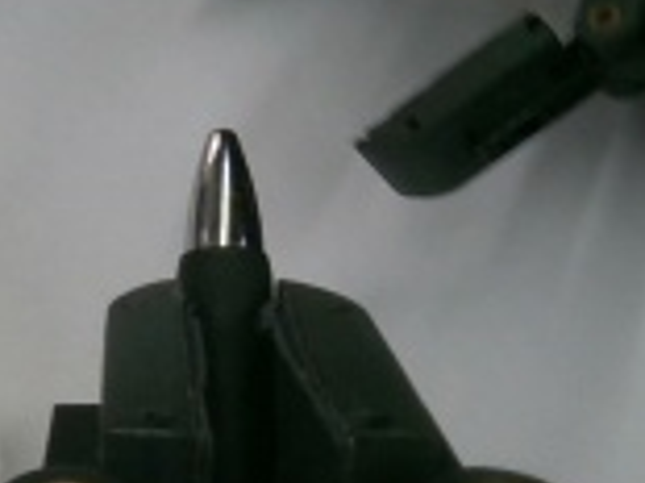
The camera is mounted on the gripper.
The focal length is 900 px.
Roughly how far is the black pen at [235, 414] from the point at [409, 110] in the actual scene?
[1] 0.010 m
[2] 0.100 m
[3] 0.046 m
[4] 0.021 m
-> 2
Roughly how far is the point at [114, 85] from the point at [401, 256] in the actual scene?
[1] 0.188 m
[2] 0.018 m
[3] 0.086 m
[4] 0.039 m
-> 3
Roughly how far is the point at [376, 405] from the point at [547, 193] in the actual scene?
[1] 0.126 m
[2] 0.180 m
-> 2
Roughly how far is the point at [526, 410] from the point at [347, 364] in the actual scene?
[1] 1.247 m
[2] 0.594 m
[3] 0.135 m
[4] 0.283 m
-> 3
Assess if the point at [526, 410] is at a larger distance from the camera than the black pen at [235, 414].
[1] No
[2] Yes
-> 2
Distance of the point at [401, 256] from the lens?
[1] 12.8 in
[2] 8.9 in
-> 2
